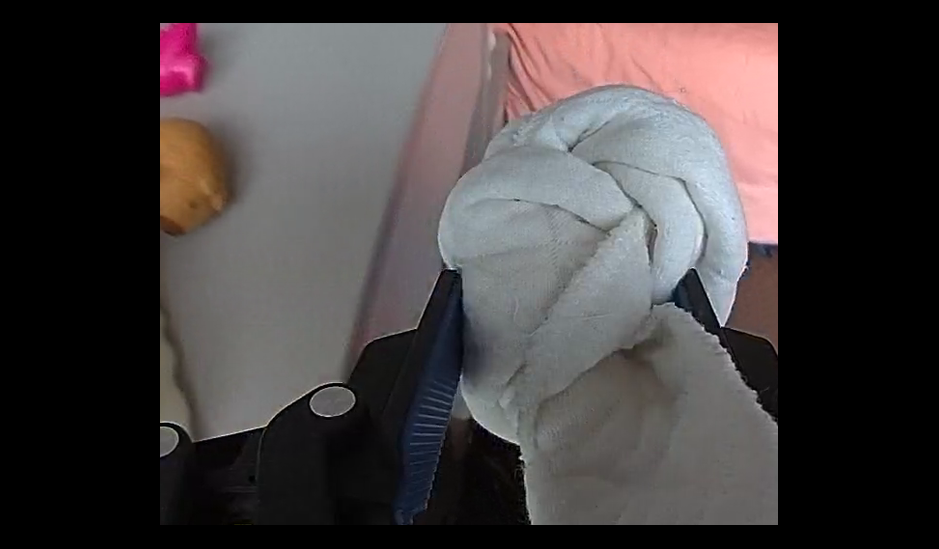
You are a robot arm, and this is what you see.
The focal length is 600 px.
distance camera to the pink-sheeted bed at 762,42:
75.0 cm
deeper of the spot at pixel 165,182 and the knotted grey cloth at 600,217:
the spot at pixel 165,182
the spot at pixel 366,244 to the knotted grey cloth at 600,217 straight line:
12.4 cm
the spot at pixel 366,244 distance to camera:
21.1 cm
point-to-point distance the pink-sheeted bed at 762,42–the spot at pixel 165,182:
83.1 cm
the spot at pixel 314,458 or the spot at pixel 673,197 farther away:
the spot at pixel 673,197
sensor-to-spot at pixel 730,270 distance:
10.9 cm
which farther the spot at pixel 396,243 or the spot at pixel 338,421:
the spot at pixel 396,243
